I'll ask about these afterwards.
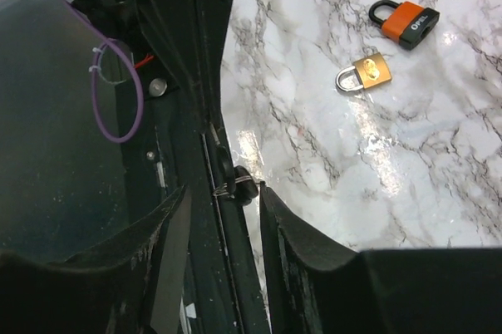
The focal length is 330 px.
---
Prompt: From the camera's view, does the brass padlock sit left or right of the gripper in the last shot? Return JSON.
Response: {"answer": "right"}

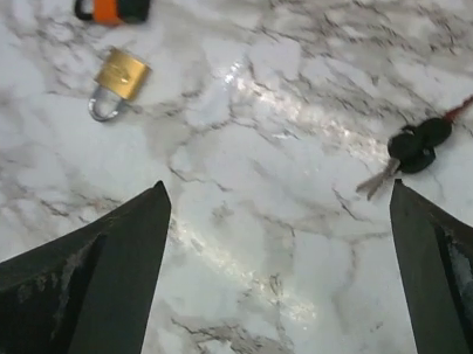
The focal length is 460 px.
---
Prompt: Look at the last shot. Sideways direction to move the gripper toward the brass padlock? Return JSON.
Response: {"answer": "left"}

